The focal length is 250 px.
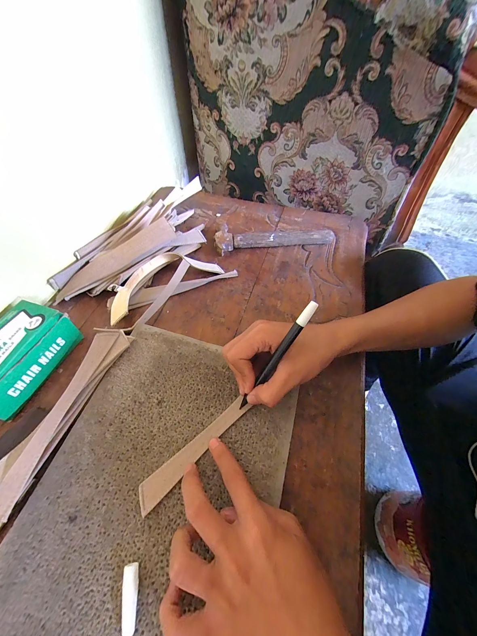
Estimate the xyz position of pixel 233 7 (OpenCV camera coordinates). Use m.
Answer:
(-0.007, -0.460, 0.368)

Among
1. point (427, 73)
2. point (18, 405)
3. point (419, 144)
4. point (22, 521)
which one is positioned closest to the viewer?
point (22, 521)

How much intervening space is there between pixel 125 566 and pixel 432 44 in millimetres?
662

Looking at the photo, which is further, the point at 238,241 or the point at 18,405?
the point at 238,241

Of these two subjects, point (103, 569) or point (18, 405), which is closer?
point (103, 569)

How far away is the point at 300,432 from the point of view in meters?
0.271

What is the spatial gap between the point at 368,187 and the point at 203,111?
37.1 cm

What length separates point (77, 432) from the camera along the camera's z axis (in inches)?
9.96

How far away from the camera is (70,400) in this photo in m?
0.260

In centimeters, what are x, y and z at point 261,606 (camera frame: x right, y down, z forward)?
(1.5, 18.9, 16.2)

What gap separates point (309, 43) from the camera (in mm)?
362

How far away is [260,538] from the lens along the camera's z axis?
0.175 m

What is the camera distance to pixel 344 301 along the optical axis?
0.380 m

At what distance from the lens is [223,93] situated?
0.457 m

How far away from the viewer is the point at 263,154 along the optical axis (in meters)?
0.504

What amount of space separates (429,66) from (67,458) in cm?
64.6

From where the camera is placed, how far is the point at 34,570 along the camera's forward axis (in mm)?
195

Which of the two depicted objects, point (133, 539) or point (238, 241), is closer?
point (133, 539)

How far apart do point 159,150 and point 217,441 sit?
0.644 meters

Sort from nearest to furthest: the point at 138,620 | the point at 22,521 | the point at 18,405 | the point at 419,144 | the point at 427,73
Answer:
the point at 138,620 → the point at 22,521 → the point at 18,405 → the point at 427,73 → the point at 419,144

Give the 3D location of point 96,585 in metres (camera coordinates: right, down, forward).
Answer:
(-0.110, 0.206, 0.191)

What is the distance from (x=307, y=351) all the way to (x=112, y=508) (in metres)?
0.224

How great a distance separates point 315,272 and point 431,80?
0.301 m
